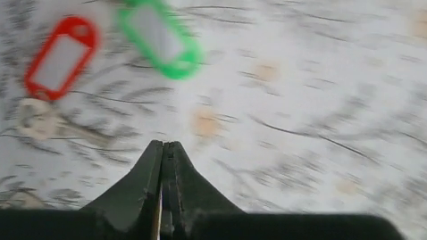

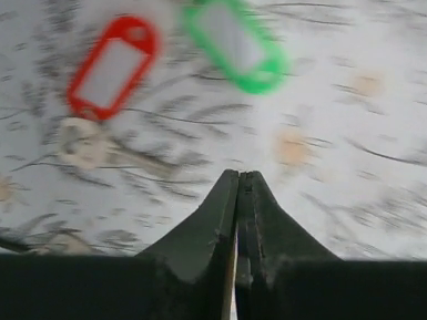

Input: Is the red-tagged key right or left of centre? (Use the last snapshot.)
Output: left
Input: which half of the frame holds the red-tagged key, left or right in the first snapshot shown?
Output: left
